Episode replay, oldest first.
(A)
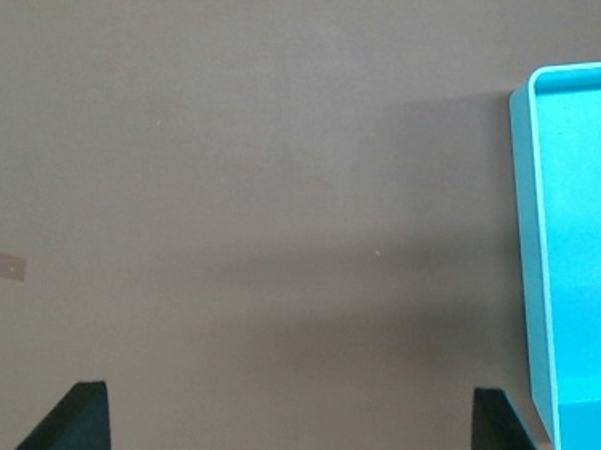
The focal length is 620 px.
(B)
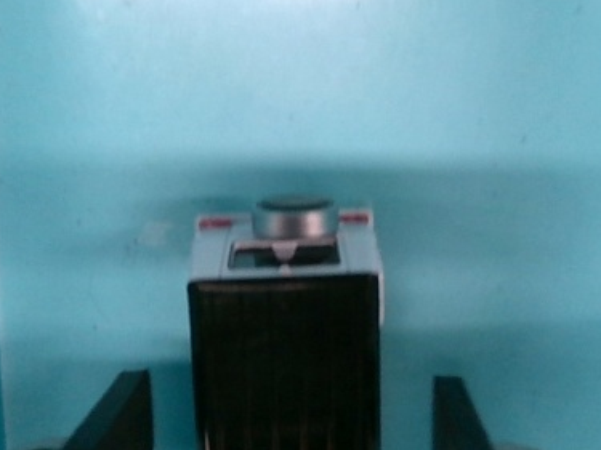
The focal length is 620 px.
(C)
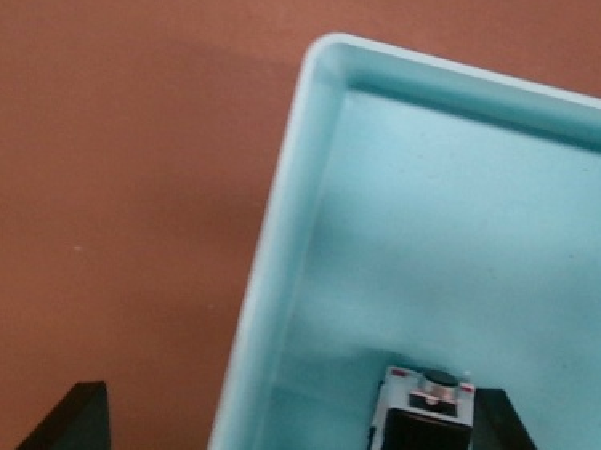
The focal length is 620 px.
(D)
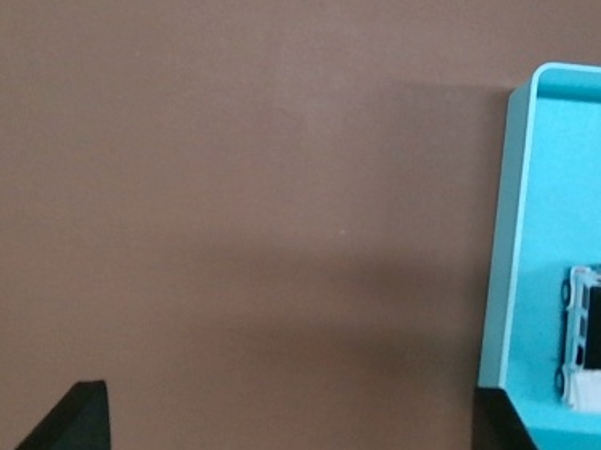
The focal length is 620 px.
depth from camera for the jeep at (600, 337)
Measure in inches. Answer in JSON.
{"value_in": 19.4}
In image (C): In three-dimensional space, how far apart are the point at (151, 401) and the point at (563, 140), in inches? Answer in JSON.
{"value_in": 11.3}
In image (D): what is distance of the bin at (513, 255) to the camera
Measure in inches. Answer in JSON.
{"value_in": 17.5}
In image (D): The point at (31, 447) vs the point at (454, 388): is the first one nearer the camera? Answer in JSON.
{"value": true}
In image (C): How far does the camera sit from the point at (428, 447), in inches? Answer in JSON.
{"value_in": 12.4}
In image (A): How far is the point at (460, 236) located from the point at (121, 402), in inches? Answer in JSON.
{"value_in": 14.2}
